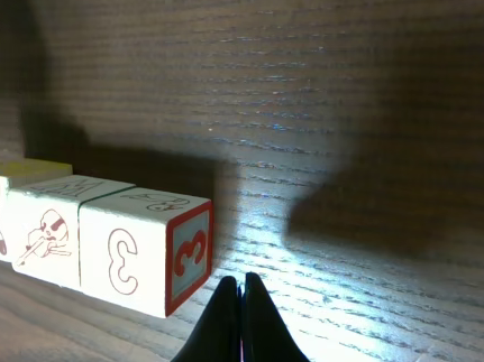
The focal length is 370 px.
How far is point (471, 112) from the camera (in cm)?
9.1
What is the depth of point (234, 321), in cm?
7.2
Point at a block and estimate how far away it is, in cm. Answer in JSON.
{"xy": [145, 225], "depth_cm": 9.6}
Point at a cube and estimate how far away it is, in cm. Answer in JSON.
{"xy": [46, 202], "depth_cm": 10.8}
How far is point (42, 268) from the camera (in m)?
0.11
